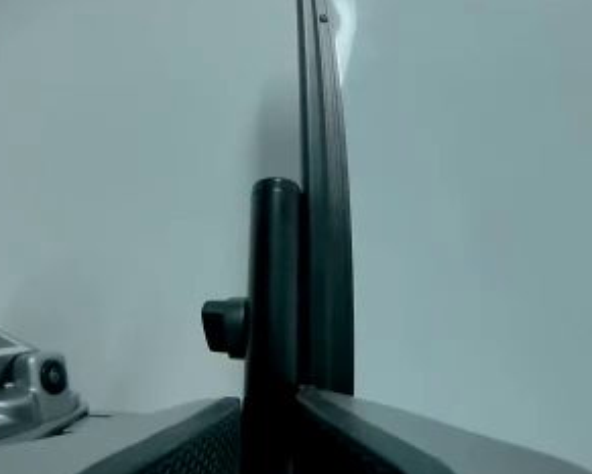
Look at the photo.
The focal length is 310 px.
Query: Which is closest to the camera between the spot at pixel (94, 354) and the spot at pixel (472, 106)?
Result: The spot at pixel (94, 354).
Query: Is distance camera to the spot at pixel (35, 47) smaller than 100 cm?
Result: Yes.
Query: camera to the point at pixel (534, 232) distance pls
Result: 41.8 cm.
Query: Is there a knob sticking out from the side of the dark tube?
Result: Yes, a black knob sticks out from its left side.
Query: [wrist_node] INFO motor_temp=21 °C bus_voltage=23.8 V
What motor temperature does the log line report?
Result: 21 °C
Query: Estimate how far from the lens the spot at pixel (306, 300) is.
Result: 11.7 cm.
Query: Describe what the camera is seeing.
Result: A dark upright tube with a side knob stands next to a taller, ridged dark strip, against a plain pale background. Two gripper fingers with dark textured pads reach in from the bottom, and part of a silvery metal device with a round dark spot shows at the lower left.
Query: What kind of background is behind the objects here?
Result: A plain, pale grey-green surface
